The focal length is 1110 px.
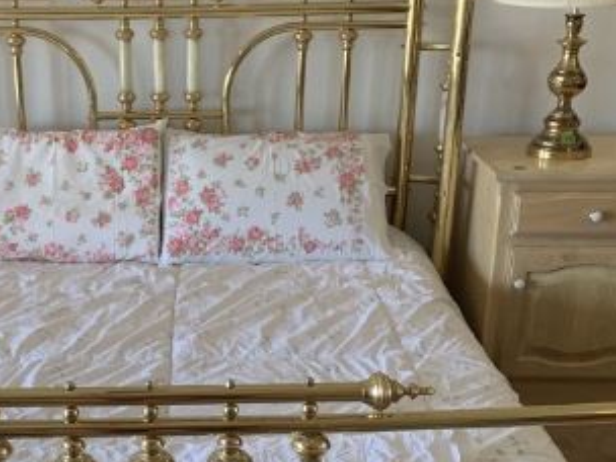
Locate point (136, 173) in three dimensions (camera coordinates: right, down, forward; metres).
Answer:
(-0.43, -0.15, 2.80)

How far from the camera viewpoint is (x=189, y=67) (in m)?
3.08

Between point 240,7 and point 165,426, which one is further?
point 240,7

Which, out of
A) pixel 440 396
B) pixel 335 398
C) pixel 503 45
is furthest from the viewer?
pixel 503 45

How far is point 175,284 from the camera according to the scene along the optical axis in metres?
2.63

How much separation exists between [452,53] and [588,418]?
6.15 ft

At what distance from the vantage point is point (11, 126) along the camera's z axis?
3114 millimetres

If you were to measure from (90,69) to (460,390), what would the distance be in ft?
4.97

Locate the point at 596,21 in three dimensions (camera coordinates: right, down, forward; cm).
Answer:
(79, -57, 327)

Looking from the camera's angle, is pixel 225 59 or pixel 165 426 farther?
pixel 225 59

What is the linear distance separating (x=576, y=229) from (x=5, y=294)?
55.9 inches

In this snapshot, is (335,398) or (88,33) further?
(88,33)

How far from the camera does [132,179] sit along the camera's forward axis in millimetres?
2791

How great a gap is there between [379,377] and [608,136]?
88.5 inches

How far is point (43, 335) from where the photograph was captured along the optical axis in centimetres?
232

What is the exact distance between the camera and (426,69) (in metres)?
3.22

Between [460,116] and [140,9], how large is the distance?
2.94 feet

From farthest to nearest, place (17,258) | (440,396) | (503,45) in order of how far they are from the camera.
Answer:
(503,45), (17,258), (440,396)

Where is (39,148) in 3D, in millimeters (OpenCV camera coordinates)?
(-683, -211, 2798)

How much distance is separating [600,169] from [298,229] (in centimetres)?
76

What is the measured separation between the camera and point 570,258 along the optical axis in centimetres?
289

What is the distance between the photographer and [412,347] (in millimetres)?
2352

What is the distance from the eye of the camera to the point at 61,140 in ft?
9.25
